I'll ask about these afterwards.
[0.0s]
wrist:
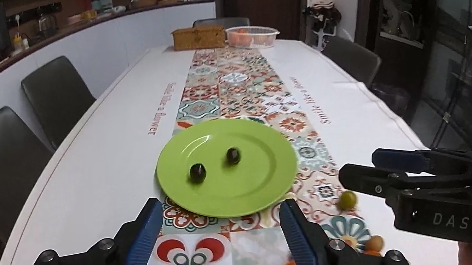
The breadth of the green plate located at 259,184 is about 217 mm.
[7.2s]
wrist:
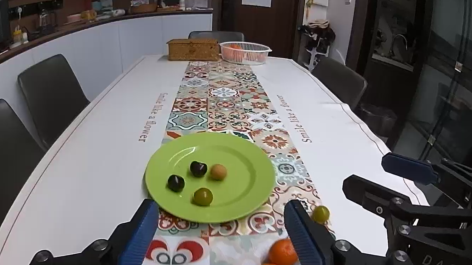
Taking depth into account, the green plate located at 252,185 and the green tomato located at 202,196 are 89 mm apart.
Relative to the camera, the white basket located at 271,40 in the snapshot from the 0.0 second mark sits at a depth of 932 mm.
